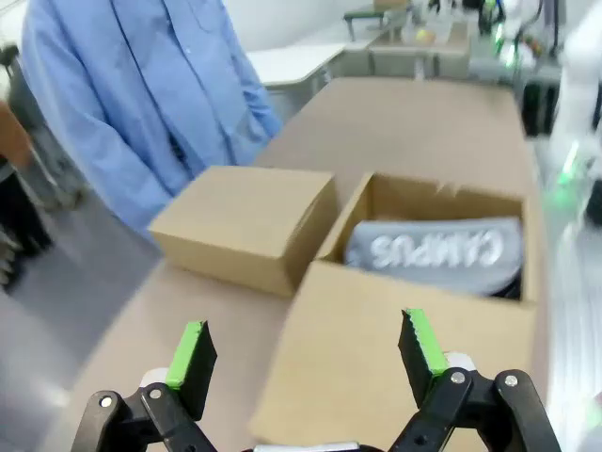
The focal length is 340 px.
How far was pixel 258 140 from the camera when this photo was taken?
2.641 feet

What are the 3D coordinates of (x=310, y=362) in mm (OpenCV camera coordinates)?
(10, 127, 315)

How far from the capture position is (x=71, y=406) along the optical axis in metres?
0.371

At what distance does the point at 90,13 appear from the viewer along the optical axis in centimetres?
41.4

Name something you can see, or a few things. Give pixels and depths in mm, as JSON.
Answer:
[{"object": "pouch", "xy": [435, 251], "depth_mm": 370}]

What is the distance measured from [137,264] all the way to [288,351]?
1.707m

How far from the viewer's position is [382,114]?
80.4 cm

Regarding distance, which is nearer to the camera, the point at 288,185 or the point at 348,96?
the point at 288,185

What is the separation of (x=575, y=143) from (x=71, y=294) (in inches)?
94.81

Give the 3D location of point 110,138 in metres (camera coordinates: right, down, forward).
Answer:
(-0.331, -0.160, 0.516)

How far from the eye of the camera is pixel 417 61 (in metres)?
1.621

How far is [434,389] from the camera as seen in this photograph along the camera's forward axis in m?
0.087

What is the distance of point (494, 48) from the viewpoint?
167.6 cm

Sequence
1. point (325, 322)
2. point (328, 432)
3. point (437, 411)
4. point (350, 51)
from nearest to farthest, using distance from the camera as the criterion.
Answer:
point (437, 411)
point (328, 432)
point (325, 322)
point (350, 51)

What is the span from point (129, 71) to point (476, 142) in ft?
2.302

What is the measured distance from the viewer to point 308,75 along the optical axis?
1.280 m

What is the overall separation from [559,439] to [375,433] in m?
0.330

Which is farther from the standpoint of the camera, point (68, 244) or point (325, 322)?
point (68, 244)
